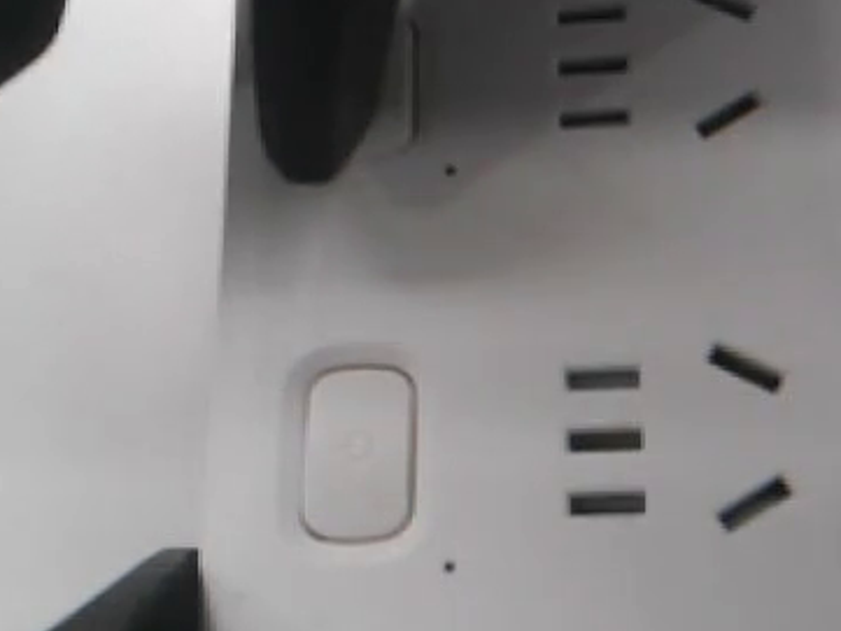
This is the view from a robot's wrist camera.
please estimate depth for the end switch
11.1 cm
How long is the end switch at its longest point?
1.7 cm
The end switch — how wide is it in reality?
1.1 cm
